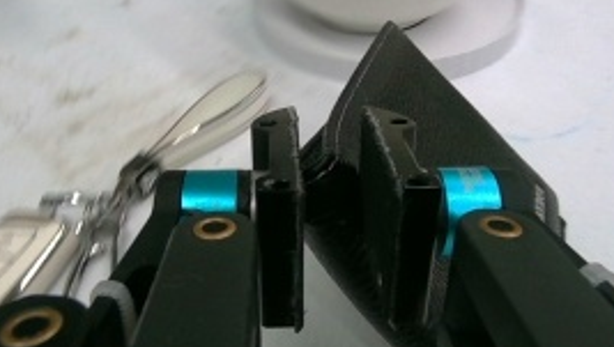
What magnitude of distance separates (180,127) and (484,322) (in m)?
0.185

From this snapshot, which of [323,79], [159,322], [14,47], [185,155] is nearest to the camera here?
[159,322]

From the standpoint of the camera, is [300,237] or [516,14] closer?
[300,237]

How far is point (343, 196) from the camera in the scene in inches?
4.41

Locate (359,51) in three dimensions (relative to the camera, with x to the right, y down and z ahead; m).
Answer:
(0.028, -0.066, 0.272)

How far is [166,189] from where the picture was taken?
8.8cm

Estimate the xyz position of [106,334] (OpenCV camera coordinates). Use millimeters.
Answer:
(-25, 20, 60)

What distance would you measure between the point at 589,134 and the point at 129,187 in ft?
0.690

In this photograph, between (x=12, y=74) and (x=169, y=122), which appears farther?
(x=12, y=74)

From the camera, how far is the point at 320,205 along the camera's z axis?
4.37 inches

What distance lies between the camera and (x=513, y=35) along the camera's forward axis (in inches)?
11.38

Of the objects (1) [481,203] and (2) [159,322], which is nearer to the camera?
(2) [159,322]

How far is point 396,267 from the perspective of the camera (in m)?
0.090

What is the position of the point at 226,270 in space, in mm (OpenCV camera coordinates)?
(-11, 13, 65)

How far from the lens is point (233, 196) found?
0.285 ft

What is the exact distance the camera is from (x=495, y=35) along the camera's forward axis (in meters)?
0.279

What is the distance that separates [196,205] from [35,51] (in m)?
0.285

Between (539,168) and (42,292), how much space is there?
8.21 inches

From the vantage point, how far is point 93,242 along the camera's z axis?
194 millimetres

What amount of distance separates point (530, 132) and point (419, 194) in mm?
180

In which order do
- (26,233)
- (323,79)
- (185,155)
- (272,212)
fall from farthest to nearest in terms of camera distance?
(323,79)
(185,155)
(26,233)
(272,212)

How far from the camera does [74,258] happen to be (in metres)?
0.191

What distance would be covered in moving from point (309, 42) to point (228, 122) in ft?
0.251
